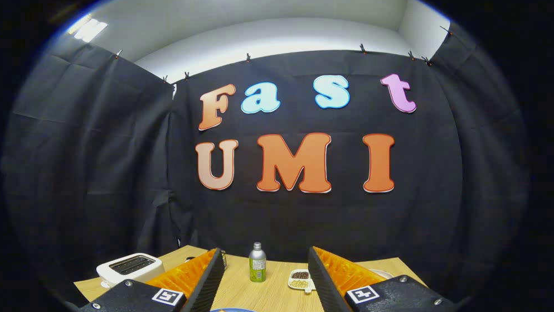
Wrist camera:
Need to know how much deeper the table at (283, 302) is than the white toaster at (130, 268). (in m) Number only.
0.12
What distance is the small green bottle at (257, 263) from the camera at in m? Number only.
0.55
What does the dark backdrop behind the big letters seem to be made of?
black cloth
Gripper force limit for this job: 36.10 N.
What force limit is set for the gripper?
36.10 N
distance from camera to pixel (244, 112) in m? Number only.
1.05
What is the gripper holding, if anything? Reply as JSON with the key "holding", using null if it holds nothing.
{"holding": null}
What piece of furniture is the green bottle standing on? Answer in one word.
table
